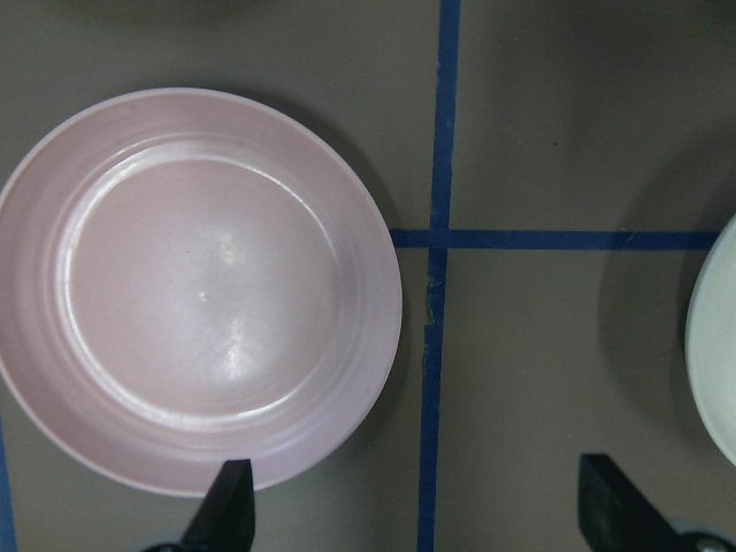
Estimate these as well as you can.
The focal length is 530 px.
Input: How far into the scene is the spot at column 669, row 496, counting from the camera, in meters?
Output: 0.31
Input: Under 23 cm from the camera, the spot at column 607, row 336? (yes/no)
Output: No.
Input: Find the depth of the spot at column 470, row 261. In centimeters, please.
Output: 28
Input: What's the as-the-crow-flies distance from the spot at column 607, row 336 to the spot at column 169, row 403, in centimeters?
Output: 24
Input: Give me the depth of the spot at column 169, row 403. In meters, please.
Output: 0.29
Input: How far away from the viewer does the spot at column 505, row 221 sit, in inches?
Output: 11
